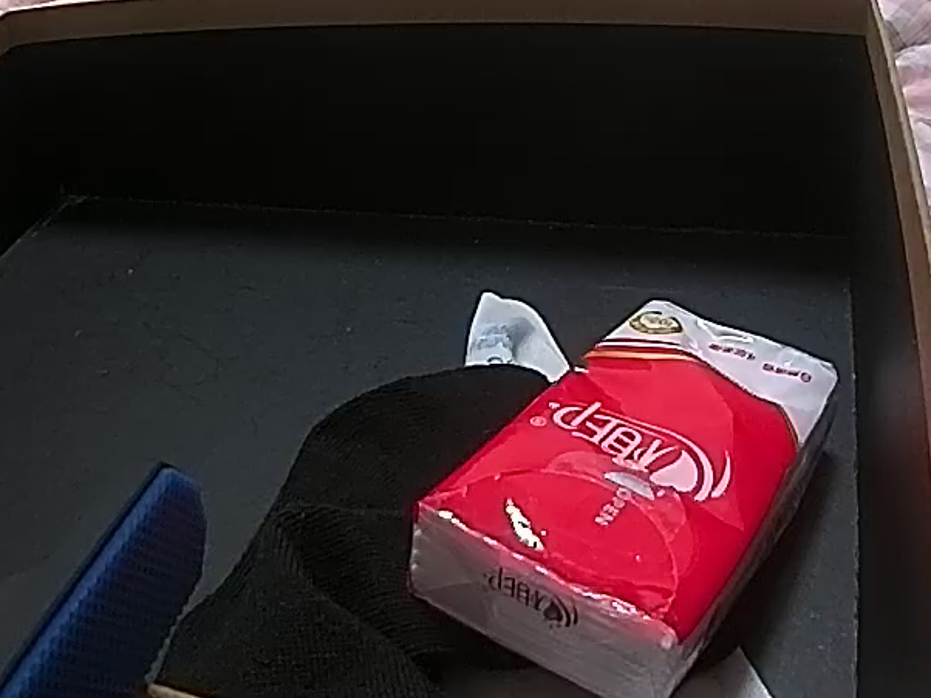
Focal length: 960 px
Would the red tissue pack go between two walls 9 centimeters apart?
Yes

Can you tell how far the red tissue pack is from the camera (centimetres)?
16.2 centimeters

What's the length of the vector from the red tissue pack at column 625, row 522 to the brown cardboard tray at column 927, row 270 (centimetres)?
6.8 centimeters

What is the depth value of the black sock (centimetres)?
17.1 centimeters

